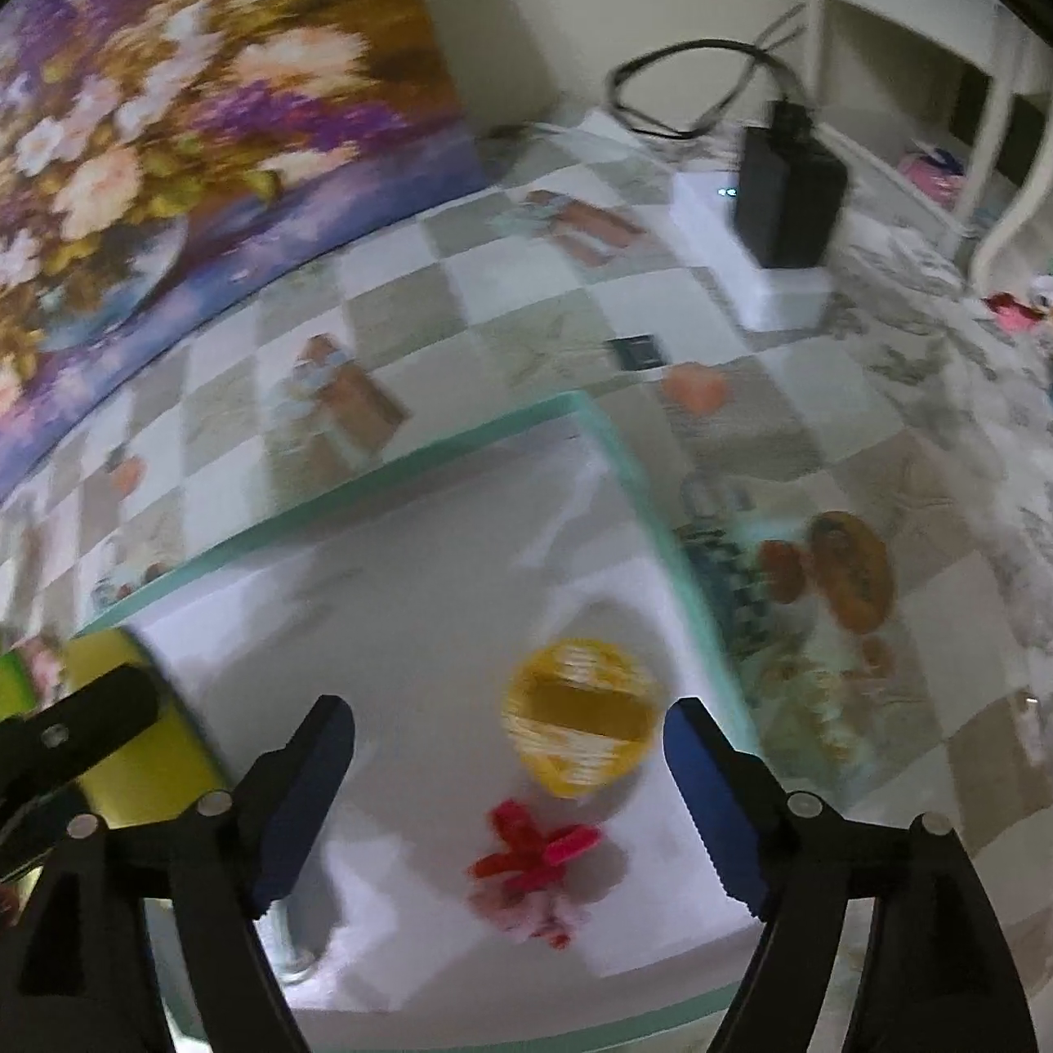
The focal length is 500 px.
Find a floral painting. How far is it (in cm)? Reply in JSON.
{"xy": [225, 176], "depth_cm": 21.3}
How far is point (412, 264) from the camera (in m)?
0.259
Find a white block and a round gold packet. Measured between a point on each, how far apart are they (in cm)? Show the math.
White block: at (787, 298), depth ≈ 18.8 cm
Round gold packet: at (583, 711), depth ≈ 15.7 cm
Difference across the image ≈ 20.9 cm
Depth difference = 18.8 - 15.7 = 3.1 cm
Total distance = sqrt(difference across the image^2 + depth difference^2) = sqrt(20.9^2 + 3.1^2) = 21.1 cm
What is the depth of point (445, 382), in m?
0.225
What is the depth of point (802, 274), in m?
0.182
